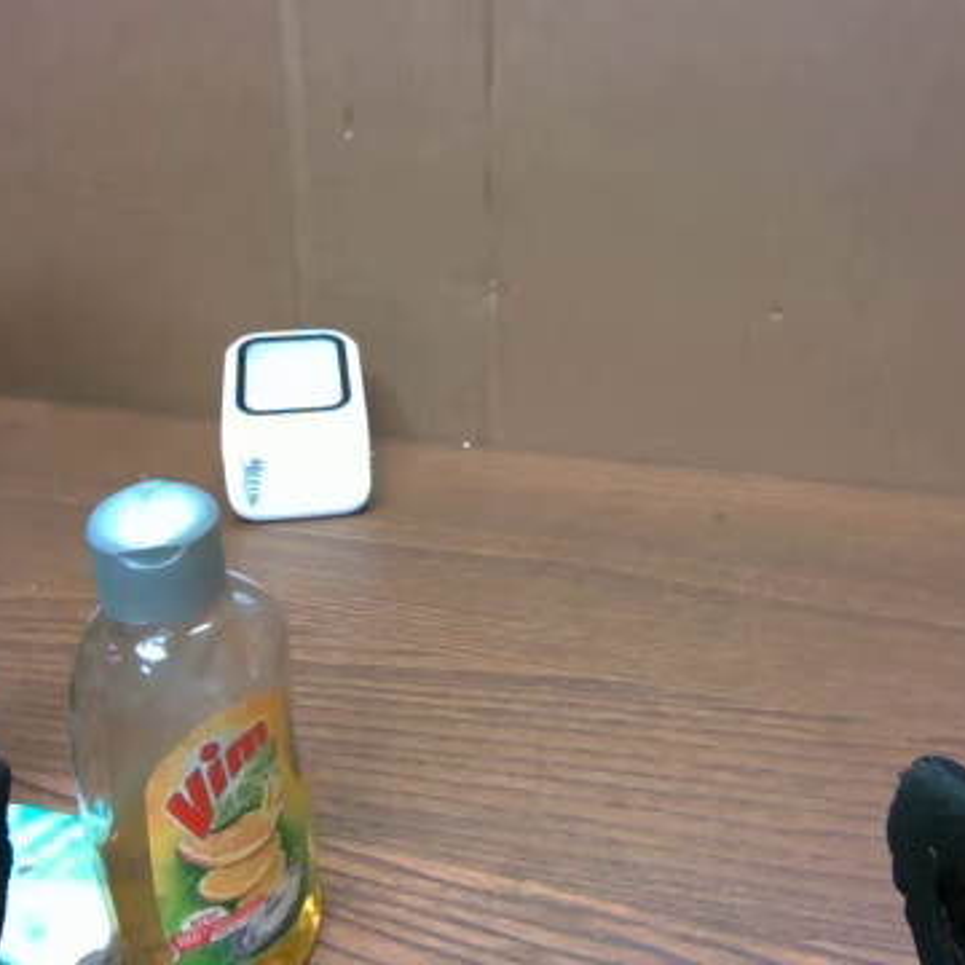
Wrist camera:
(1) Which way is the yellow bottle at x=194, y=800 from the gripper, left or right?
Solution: From what I can see, left.
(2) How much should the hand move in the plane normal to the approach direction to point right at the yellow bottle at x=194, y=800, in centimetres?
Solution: The gripper should go 7.4 cm to the left and 10.0 cm down.
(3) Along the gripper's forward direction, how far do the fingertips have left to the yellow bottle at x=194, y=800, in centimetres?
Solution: It's 10.0 cm.
